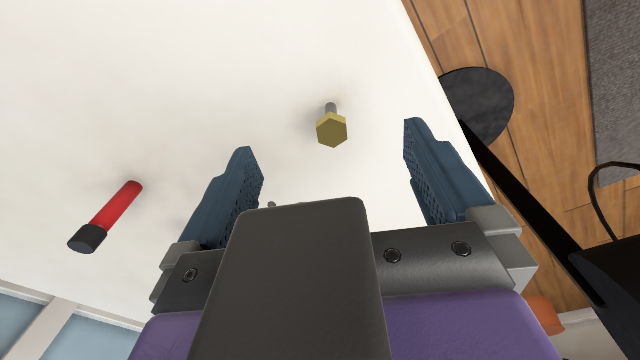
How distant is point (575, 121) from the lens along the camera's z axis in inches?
40.11

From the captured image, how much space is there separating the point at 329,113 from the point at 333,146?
0.024m

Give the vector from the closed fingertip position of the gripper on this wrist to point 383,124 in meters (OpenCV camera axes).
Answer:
(0.051, -0.030, 0.056)

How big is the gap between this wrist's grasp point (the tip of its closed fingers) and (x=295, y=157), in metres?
0.085

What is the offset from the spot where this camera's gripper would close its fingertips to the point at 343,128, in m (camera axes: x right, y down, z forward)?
(0.011, -0.017, 0.009)

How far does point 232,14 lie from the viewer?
0.530 ft

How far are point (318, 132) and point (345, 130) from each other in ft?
0.061

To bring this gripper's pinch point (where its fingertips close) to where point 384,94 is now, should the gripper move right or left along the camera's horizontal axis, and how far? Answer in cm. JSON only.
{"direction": "right", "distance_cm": 4.7}

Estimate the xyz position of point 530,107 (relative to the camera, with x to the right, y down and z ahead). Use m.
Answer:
(0.850, -0.293, 0.981)

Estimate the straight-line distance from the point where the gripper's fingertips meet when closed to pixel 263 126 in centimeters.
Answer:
8.5

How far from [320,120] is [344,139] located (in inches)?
0.84

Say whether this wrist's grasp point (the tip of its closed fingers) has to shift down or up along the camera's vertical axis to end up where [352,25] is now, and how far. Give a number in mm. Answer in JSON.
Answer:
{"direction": "up", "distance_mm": 86}

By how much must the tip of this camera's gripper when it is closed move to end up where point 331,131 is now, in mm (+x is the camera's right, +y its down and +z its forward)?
(3, -15, 11)

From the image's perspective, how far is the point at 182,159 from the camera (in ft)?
0.786

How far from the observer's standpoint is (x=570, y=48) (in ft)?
2.760

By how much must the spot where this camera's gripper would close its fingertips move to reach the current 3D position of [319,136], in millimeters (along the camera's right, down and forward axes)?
(-5, -12, 14)

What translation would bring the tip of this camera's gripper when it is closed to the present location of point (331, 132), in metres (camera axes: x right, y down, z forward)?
(0.003, -0.014, 0.012)

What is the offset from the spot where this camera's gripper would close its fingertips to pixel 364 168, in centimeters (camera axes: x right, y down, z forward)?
(4.0, 0.7, 8.7)

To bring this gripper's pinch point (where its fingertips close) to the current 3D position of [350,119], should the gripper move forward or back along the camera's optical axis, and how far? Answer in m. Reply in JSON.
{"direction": "forward", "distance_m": 0.053}

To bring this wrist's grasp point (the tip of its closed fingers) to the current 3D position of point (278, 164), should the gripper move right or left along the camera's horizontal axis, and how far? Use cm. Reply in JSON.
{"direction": "left", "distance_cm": 4.6}
